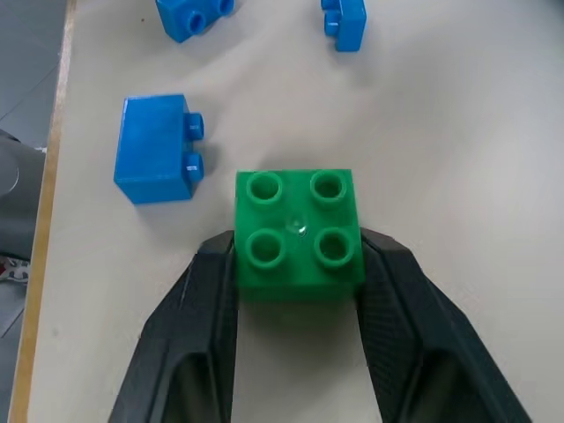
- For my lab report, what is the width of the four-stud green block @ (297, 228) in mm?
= 30
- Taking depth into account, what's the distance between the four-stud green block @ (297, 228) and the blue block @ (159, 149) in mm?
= 48
